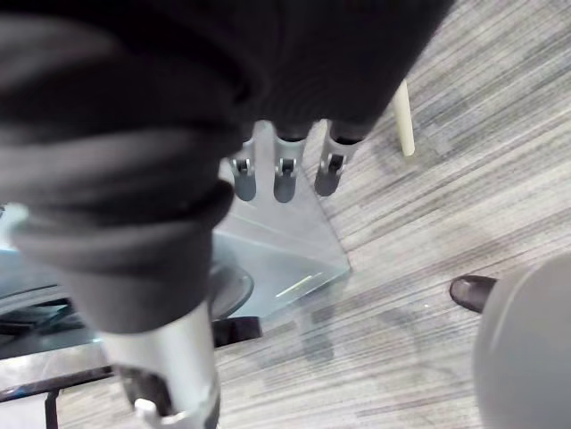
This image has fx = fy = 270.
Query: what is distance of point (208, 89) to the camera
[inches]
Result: About 1.9 inches
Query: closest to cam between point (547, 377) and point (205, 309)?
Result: Point (205, 309)
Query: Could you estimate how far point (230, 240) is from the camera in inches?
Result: About 13.1 inches
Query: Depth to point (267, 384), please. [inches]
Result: About 26.9 inches
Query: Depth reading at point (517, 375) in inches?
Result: About 9.0 inches
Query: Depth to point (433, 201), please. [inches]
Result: About 21.7 inches
